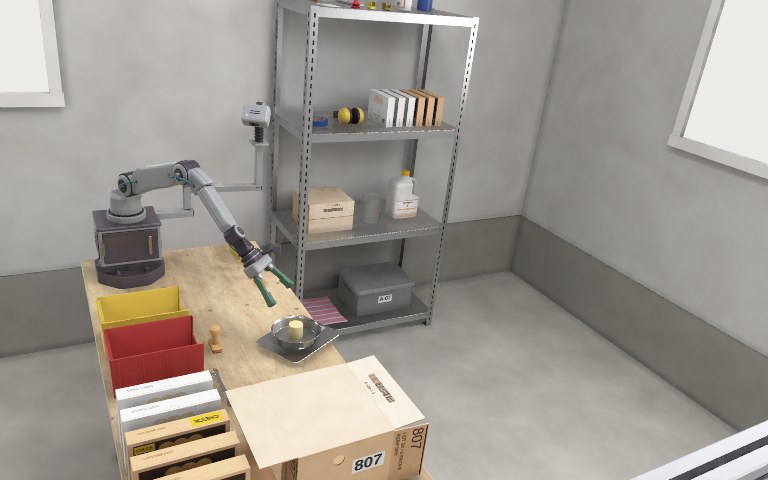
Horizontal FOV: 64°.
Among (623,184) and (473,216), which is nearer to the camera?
(623,184)

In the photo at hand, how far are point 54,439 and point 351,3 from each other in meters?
2.316

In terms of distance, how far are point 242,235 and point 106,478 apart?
138.0 cm

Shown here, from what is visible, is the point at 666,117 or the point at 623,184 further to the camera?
the point at 623,184

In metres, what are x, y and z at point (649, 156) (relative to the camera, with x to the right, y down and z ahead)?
(1.490, -0.469, 3.439)

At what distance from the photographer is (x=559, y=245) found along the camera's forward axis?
4.116 meters

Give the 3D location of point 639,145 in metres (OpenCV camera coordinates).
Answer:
(1.455, -0.538, 3.489)

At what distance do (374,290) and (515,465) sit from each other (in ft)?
4.094

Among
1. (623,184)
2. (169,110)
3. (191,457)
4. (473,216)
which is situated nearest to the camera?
(191,457)

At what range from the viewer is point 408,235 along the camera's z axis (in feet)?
11.193

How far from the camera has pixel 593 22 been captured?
3677mm

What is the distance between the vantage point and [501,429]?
2977 mm

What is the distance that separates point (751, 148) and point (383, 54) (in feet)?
6.288

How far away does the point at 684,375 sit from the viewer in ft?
11.103

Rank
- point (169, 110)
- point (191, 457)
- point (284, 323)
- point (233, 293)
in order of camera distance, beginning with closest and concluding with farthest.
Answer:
1. point (191, 457)
2. point (284, 323)
3. point (233, 293)
4. point (169, 110)

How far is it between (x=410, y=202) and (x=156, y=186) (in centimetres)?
183.3

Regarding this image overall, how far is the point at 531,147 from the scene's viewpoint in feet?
13.841

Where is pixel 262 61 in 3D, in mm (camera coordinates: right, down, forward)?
(-615, -904, 3103)

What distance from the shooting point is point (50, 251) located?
2.991 meters

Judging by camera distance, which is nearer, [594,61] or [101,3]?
[101,3]

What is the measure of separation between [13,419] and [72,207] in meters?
0.991

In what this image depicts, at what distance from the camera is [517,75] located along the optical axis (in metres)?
3.907

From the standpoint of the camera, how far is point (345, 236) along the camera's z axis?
10.630 ft
